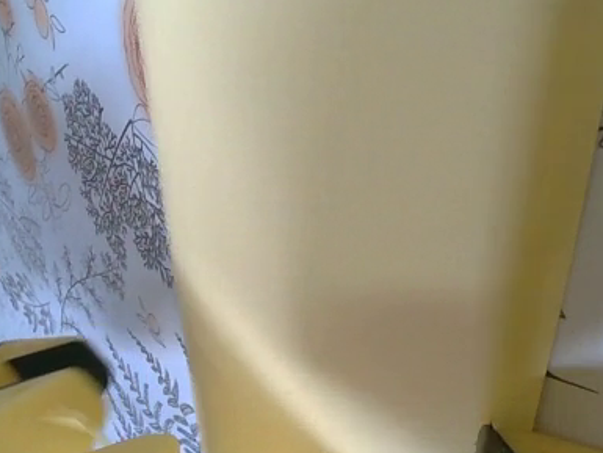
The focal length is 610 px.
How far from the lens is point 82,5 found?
167 millimetres

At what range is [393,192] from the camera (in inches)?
3.52

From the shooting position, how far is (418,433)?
101 millimetres

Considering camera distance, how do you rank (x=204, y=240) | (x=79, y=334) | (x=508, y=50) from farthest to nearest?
1. (x=79, y=334)
2. (x=204, y=240)
3. (x=508, y=50)

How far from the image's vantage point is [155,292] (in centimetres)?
18.8

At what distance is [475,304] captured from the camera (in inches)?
3.34

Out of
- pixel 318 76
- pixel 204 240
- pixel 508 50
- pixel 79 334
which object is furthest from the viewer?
pixel 79 334

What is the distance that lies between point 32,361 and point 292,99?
0.114 meters

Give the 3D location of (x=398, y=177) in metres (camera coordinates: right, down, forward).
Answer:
(0.014, -0.007, 0.088)

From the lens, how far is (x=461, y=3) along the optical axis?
0.238ft

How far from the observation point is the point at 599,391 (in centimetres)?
7.7

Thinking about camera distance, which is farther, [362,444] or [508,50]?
[362,444]

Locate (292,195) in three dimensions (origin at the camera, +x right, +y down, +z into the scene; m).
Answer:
(-0.002, -0.005, 0.106)

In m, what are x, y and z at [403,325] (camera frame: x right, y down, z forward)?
(0.016, 0.016, 0.096)

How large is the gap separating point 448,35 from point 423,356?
0.048 metres

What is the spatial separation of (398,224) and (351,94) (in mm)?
20

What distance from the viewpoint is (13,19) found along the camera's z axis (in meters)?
0.216

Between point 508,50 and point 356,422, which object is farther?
point 356,422

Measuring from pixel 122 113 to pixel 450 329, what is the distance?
0.374 feet

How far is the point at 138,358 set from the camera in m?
0.221

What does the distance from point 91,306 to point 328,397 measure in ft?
0.523

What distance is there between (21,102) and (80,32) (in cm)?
8.1

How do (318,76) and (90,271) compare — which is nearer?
(318,76)
